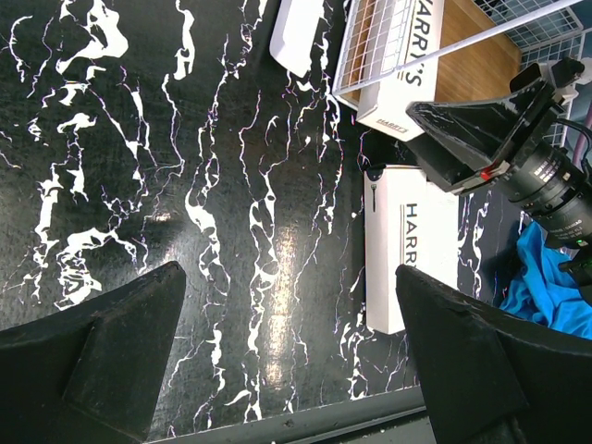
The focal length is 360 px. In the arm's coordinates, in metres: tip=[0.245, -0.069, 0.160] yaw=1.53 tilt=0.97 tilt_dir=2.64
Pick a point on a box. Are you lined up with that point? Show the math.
Box: at (410, 216)
Where the gripper would land, going straight down: (186, 243)
Error right in the image ≈ 0.214 m
Error up in the image ≈ 0.023 m
Image right, in the arm's axes = (cos(yaw), sin(yaw)) = (cos(1.53), sin(1.53)) = (0.041, 0.999)
Image up, in the arm's axes = (-sin(yaw), cos(yaw)) = (-0.999, 0.041)
Move = error right · image right + error up · image up = 0.214 · (0.041, 0.999) + 0.023 · (-0.999, 0.041) = (-0.014, 0.215) m
Target = tip + move = (0.245, -0.069) + (-0.014, 0.215) = (0.231, 0.146) m
Distance to move = √((-0.014)² + 0.215²) = 0.215 m
Lined up (within 0.02 m)? 0.215 ≥ 0.02, so no
